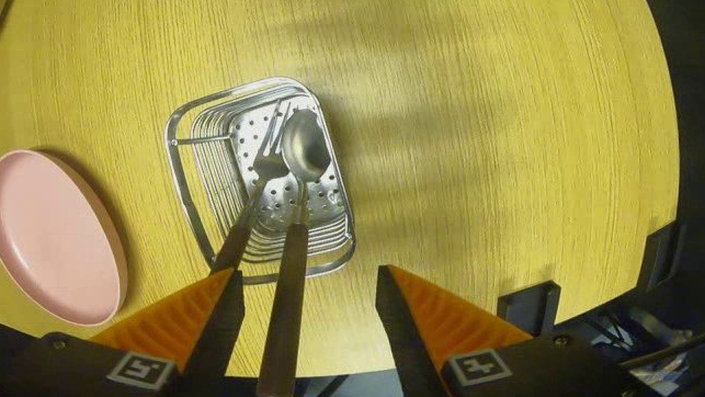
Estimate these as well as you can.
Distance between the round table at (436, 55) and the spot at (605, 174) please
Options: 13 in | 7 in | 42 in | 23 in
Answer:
7 in
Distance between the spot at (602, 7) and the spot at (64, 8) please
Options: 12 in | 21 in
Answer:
21 in
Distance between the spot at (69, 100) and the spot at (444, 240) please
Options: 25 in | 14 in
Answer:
14 in
